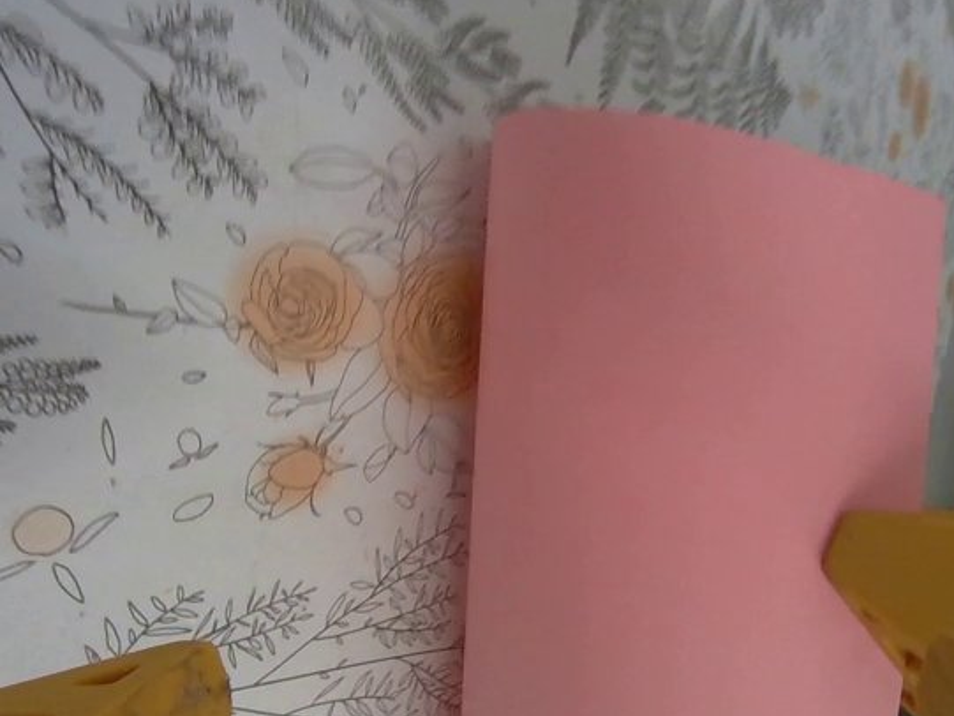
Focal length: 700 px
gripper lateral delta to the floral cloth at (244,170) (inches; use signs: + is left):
2.6
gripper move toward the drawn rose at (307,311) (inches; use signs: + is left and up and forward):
(2.3, 1.0, 3.1)
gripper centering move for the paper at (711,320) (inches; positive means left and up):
(-1.1, 1.1)
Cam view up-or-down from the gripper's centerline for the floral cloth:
up
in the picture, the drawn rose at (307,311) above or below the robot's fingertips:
above
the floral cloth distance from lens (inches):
5.4
